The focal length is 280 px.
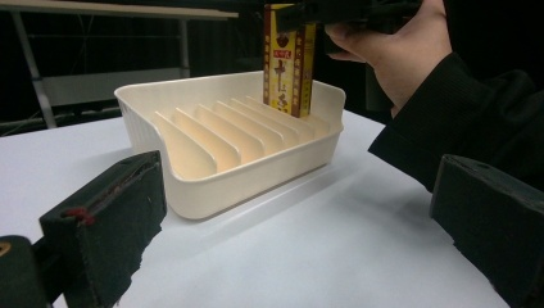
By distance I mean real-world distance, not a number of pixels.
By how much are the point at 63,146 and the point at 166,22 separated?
5.690 ft

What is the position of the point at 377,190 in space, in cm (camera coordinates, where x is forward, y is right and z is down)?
(32.3, 12.3, 4.2)

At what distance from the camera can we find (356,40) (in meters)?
0.24

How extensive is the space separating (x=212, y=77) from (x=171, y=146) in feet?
0.36

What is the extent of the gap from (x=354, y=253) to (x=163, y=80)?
5.947 ft

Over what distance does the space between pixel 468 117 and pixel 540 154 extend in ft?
0.16

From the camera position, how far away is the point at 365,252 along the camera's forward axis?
0.24 m

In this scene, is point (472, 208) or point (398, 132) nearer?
point (472, 208)

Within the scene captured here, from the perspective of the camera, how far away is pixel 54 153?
33.6cm

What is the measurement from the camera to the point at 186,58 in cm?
172.6

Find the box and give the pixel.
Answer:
(289, 58)

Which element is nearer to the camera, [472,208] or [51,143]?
[472,208]

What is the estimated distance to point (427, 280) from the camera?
0.22 m

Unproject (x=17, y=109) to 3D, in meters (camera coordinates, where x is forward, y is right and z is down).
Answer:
(1.622, -1.495, -0.262)

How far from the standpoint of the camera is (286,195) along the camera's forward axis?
0.982 ft

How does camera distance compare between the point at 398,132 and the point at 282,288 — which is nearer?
the point at 282,288

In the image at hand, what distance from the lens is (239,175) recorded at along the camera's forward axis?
0.25 meters

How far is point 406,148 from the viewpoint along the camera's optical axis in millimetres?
226

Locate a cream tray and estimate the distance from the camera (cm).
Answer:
[193,186], 22.4 cm
